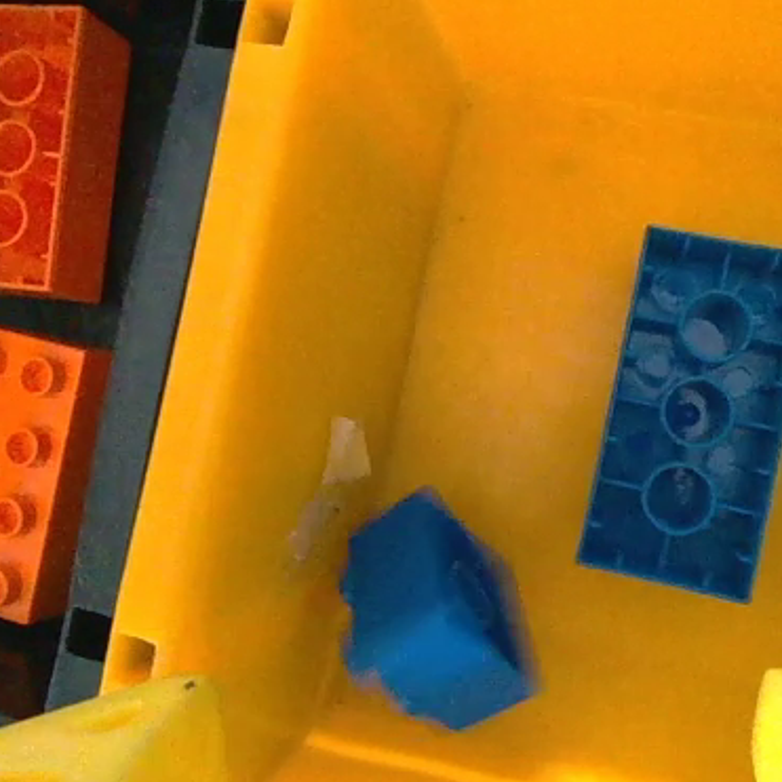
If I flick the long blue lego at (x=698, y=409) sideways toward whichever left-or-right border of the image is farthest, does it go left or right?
Left
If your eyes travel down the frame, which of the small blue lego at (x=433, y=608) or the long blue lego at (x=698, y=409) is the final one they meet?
The small blue lego
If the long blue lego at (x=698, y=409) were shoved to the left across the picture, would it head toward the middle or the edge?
The middle
